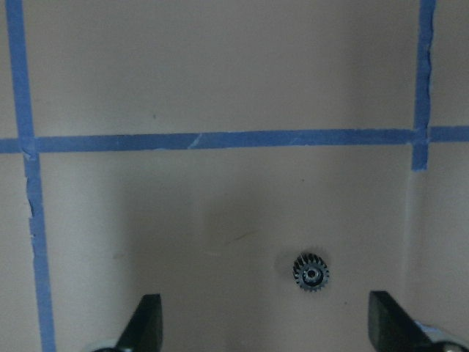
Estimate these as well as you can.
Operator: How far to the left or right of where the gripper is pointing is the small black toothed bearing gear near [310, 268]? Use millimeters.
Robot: right by 34 millimeters
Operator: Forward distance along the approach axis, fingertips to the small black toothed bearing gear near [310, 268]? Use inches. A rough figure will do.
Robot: about 2 inches
